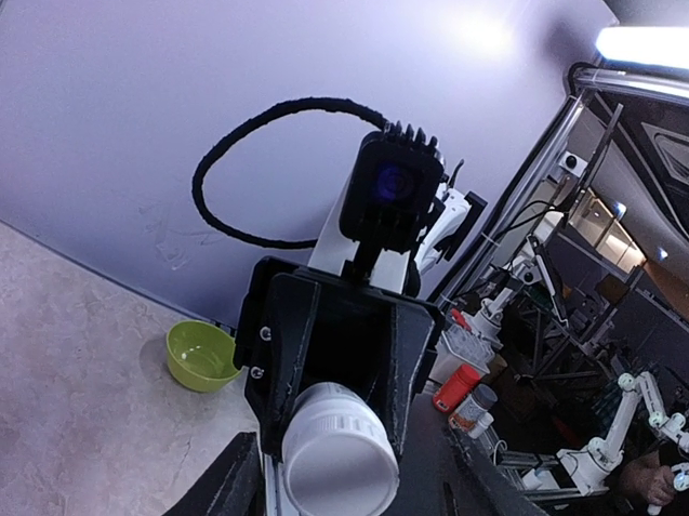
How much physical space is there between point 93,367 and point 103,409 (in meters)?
0.065

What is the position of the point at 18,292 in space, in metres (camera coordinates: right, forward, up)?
(-0.452, 0.394, -0.048)

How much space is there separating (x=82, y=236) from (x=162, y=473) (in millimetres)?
462

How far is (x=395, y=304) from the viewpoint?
0.176 metres

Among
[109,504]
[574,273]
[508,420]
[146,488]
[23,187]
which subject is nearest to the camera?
[109,504]

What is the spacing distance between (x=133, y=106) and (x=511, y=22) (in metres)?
0.653

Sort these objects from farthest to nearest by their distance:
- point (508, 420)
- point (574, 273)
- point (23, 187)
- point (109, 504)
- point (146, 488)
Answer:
point (574, 273)
point (508, 420)
point (23, 187)
point (146, 488)
point (109, 504)

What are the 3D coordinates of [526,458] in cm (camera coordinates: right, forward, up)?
(41.4, 72.3, -45.6)

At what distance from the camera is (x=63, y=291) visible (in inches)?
17.94

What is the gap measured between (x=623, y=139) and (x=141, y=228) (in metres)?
3.827

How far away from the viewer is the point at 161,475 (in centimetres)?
33.4

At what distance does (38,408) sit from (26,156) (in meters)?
0.464

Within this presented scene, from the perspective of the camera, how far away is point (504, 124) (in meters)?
0.626

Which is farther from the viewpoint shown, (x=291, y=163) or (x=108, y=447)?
(x=291, y=163)

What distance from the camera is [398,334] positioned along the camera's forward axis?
0.162 m

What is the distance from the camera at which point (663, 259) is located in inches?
113.92

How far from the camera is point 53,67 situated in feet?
1.476

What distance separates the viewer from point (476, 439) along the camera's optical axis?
73.8 cm

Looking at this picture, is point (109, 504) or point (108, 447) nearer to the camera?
point (109, 504)

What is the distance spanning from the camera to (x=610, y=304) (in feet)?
10.147

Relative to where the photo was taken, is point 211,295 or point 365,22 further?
point 211,295

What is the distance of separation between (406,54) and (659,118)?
317.4 cm

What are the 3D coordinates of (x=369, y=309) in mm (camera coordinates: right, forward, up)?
(12, 180, -25)
